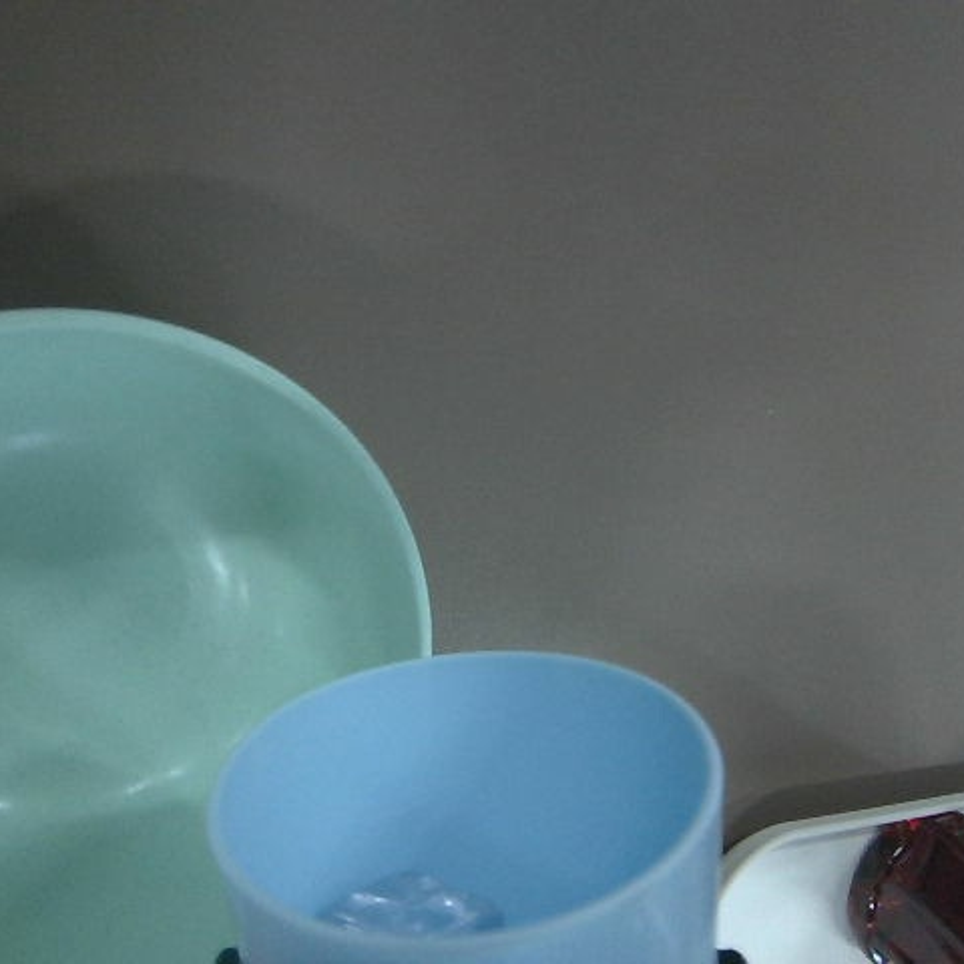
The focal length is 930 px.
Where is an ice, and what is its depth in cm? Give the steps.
Pixel: (408, 904)
Endpoints: (339, 899), (499, 909)
Size in pixels = sqrt((499 - 339)^2 + (909 - 899)^2) = 160 px
Actual size ≈ 3.0 cm
Distance = focal length * actual size / size in pixels = 930 * 3.0 / 160 = 17.4 cm
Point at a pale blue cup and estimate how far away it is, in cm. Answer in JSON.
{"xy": [543, 782], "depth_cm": 17.4}
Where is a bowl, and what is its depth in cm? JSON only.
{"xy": [75, 541], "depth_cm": 21.0}
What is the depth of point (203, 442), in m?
0.21
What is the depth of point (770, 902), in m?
0.33
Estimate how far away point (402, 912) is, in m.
0.16
